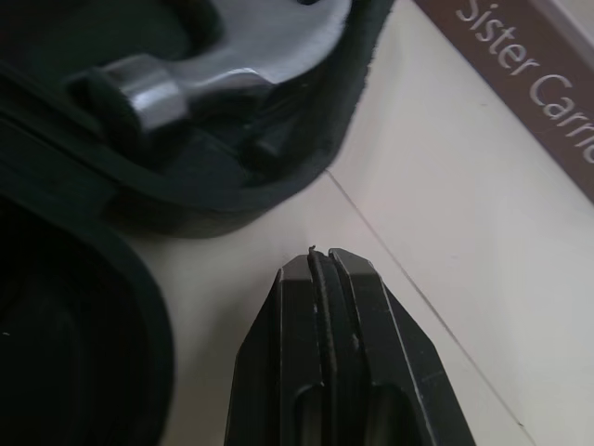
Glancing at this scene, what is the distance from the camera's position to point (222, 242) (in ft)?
0.367

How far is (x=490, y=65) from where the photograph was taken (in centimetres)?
19.1

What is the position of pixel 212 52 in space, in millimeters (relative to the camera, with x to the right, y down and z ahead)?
(-21, -41, 89)

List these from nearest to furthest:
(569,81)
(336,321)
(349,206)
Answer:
(336,321) → (349,206) → (569,81)

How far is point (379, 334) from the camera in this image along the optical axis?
62 mm

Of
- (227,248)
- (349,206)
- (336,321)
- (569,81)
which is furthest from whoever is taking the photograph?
(569,81)

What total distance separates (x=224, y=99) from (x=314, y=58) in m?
0.031

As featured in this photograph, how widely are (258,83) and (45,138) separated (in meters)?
0.049

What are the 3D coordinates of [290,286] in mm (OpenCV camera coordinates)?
(-1, 13, 73)

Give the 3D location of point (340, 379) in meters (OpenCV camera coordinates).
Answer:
(0.007, 0.025, 0.058)

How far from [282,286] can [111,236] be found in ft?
0.111

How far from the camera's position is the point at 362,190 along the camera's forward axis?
145mm

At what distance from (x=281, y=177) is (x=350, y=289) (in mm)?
33

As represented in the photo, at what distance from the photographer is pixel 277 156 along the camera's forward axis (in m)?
0.100

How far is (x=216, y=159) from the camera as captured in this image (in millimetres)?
96

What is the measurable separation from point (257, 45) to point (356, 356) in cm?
7.8

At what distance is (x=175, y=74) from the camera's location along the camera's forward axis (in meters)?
0.081

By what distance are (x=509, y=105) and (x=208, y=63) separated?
0.179 meters

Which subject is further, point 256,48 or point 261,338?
point 256,48

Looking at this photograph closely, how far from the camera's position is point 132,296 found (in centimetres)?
6.7

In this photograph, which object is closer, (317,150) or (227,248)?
(317,150)

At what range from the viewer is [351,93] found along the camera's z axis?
0.101 meters

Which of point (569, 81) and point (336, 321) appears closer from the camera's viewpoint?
point (336, 321)
